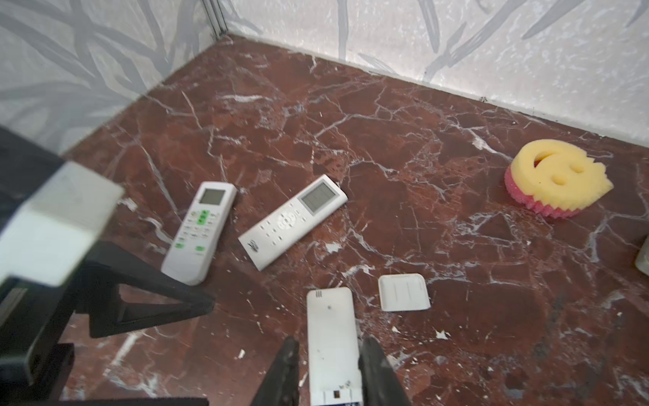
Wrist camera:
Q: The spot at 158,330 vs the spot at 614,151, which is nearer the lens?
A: spot at 158,330
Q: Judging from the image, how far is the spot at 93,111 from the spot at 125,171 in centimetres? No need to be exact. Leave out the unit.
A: 25
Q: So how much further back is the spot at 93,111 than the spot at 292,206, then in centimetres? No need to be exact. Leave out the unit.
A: 21
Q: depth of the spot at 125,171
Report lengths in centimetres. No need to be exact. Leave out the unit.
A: 45
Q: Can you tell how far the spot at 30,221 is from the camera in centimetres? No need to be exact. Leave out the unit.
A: 8
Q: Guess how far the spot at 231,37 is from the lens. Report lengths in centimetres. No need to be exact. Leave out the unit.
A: 68
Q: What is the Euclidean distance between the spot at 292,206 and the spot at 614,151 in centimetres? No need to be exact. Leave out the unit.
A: 50
